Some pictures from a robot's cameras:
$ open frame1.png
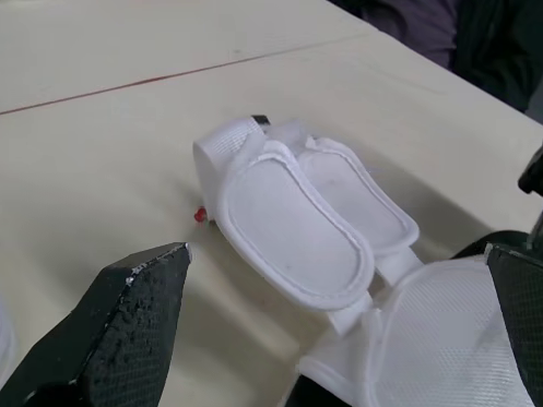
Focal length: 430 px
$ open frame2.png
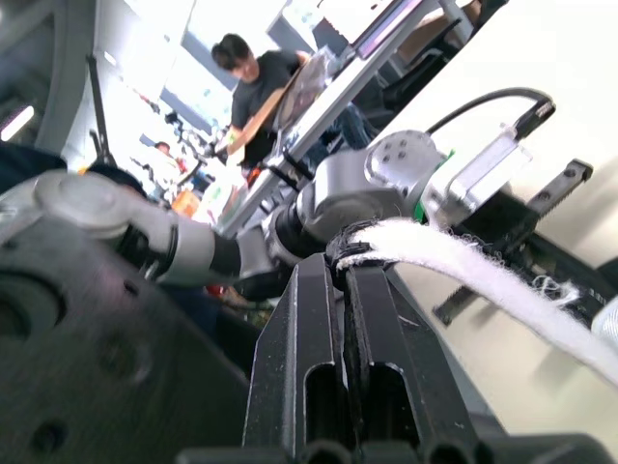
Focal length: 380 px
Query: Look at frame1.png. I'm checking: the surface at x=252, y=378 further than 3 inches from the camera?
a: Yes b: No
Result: a
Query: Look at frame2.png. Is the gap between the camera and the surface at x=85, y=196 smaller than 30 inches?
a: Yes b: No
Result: a
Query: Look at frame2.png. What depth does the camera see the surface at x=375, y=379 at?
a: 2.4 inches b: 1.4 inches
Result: a
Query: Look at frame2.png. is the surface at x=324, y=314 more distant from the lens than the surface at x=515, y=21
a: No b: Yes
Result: a
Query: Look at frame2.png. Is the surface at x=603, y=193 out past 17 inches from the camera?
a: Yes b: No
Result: b
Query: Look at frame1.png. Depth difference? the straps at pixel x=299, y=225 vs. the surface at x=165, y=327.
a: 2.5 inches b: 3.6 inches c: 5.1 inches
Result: b
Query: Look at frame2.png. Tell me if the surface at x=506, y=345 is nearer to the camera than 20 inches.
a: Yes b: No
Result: a
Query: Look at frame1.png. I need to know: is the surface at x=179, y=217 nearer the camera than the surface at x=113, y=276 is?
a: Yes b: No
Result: b
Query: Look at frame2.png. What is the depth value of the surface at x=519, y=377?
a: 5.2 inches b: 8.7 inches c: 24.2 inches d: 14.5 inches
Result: b
